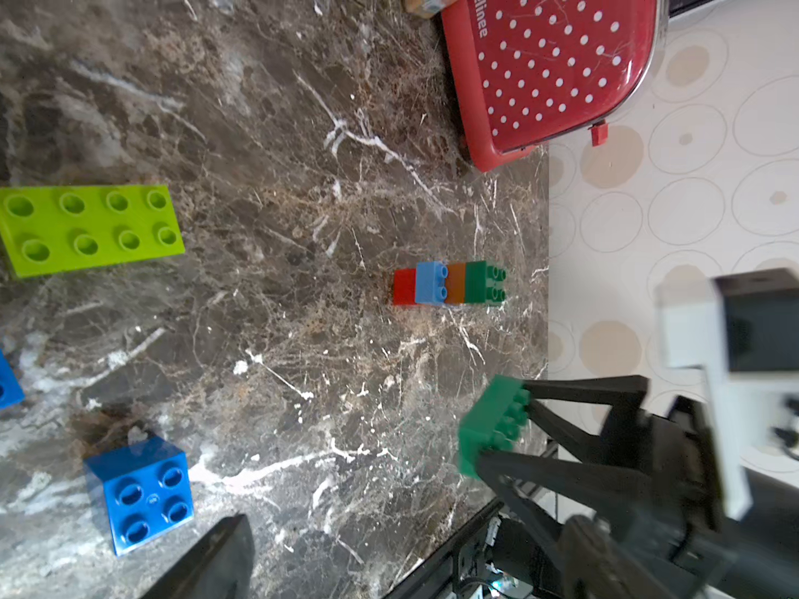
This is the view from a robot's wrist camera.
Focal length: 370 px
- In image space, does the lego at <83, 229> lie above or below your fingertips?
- Above
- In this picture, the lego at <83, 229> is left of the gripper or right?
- Left
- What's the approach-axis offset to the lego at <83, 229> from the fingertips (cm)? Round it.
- 10 cm
